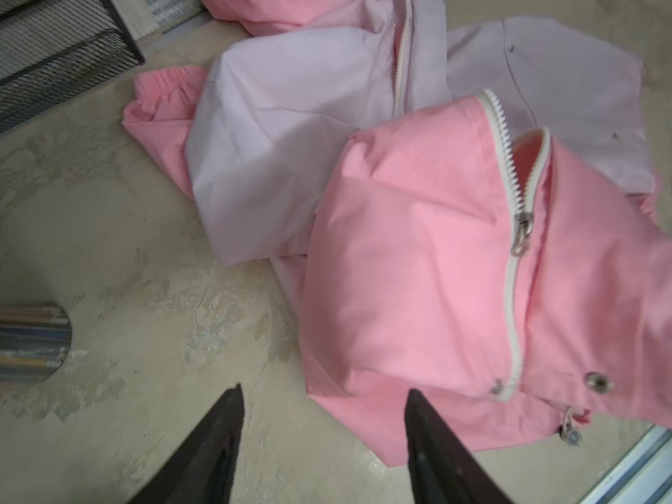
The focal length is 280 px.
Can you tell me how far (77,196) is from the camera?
13.02 inches

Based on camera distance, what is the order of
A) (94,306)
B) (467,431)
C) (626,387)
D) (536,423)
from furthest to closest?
(94,306), (536,423), (467,431), (626,387)

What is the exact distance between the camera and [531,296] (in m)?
0.18

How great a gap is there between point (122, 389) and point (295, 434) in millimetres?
194

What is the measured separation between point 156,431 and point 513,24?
639 mm

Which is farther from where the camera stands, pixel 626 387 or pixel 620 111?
pixel 620 111

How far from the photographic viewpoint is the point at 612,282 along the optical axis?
169 millimetres

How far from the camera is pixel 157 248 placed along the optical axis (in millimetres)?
327

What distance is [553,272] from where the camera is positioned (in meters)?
0.18

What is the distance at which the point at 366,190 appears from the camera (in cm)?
16.9

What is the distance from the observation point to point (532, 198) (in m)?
0.18

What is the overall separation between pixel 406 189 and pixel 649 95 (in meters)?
0.49

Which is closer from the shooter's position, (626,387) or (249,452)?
(626,387)

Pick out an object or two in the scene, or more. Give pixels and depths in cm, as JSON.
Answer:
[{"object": "silver slider", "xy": [522, 235], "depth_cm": 17.5}]

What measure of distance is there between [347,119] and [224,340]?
11.05 inches

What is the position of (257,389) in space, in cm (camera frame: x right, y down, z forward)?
(-8.7, 14.0, 30.9)

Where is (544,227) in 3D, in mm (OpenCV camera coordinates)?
(128, -15, 179)

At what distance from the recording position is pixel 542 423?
0.959 feet
